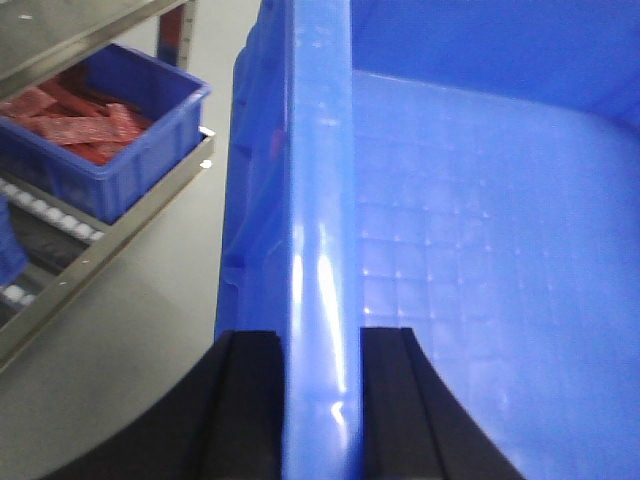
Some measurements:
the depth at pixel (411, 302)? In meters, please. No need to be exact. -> about 0.28 meters
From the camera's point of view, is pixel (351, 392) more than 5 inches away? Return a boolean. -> false
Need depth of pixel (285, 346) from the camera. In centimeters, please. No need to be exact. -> about 10 centimeters
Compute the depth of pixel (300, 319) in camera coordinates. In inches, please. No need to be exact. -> about 4 inches
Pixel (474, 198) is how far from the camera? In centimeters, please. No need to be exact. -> about 32 centimeters
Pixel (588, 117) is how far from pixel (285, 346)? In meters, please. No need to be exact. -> about 0.37 meters
